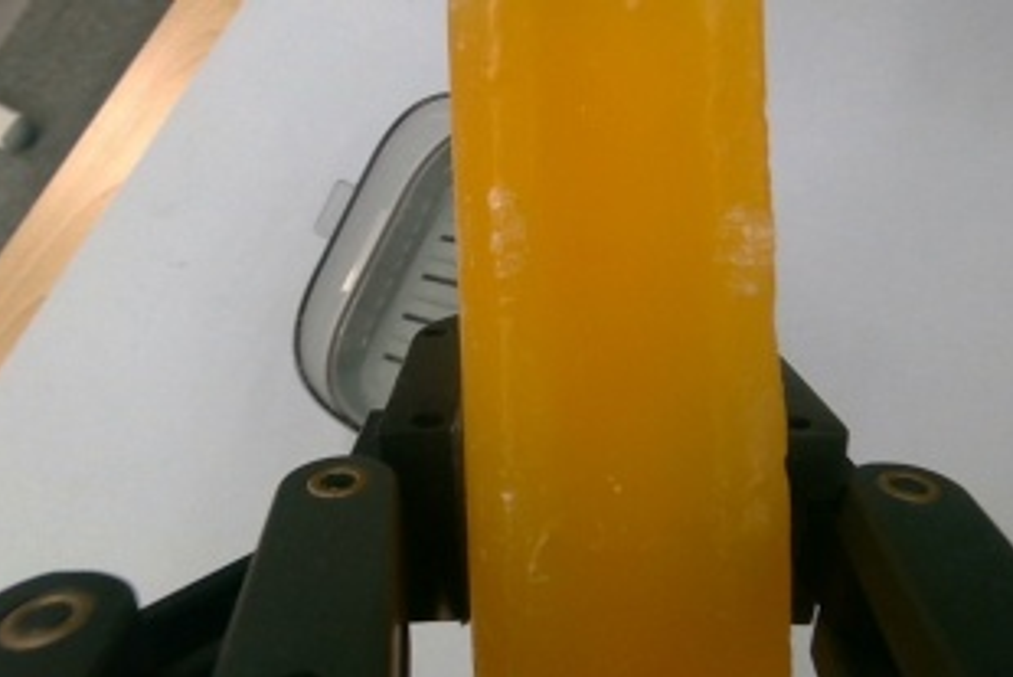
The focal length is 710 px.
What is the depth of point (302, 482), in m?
0.077
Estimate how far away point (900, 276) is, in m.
0.255
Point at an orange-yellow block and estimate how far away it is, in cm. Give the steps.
Position in the image: (625, 416)
Edges: (467, 397), (780, 386)
Size in the image = sqrt((780 - 467)**2 + (397 - 386)**2) = 313 px
Actual size ~ 3.4 cm
Distance = focal length * actual size / size in the image = 710 * 3.4 / 313 = 7.7 cm
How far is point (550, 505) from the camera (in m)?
0.075
